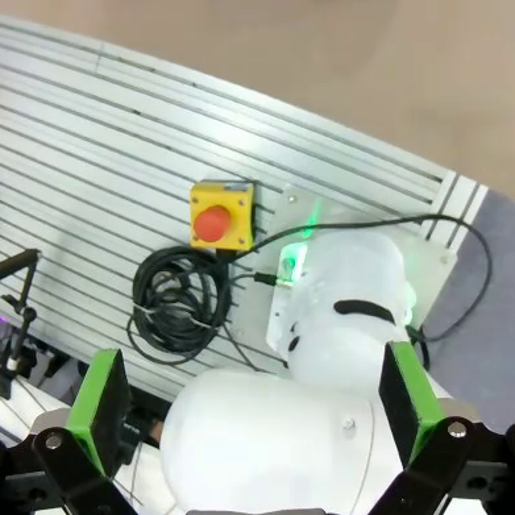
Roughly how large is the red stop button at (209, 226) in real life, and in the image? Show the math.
Actual size ≈ 4.7 cm
Opposite edges: (199, 237), (227, 209)
Apparent size = √((227 − 199)² + (237 − 209)²) = 40 px
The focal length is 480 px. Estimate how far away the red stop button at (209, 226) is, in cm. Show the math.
Distance from the camera = focal length × actual size ÷ apparent size = 480 × 4.7 ÷ 40 = 56.4 cm
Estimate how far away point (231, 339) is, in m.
0.670
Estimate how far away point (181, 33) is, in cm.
43.6
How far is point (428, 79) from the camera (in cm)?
40.6
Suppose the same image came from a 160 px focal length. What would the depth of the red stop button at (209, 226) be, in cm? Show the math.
Distance from the camera = focal length × actual size ÷ apparent size = 160 × 4.7 ÷ 40 = 18.8 cm
